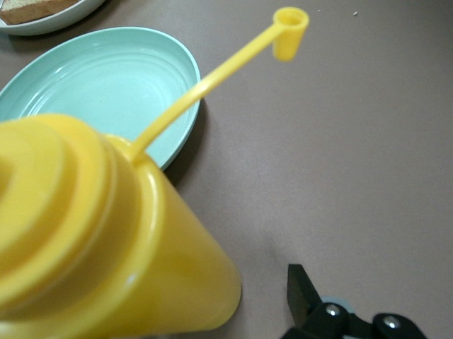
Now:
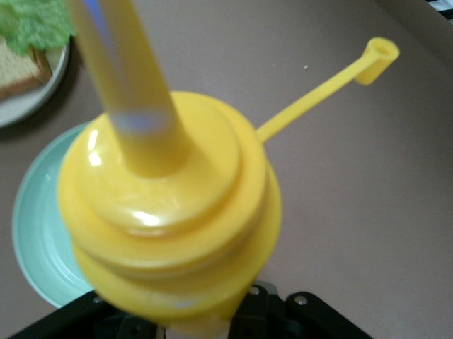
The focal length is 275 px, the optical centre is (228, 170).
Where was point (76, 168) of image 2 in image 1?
moved
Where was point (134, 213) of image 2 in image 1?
out of view
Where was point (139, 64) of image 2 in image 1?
out of view
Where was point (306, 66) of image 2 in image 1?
[355, 13]
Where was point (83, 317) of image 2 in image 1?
on the gripper
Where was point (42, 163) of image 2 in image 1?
[47, 59]
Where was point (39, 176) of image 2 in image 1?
[39, 72]
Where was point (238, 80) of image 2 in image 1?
hidden
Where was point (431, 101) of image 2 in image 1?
out of view
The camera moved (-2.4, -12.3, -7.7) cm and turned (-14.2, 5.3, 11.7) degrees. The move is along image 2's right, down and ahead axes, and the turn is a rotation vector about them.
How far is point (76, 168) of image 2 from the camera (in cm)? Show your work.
In image 1: it moved, so can't triangulate
Estimated depth ≈ 8.1 cm
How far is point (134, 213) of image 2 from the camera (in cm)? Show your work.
In image 1: out of view, so can't triangulate
Estimated depth ≈ 6.9 cm
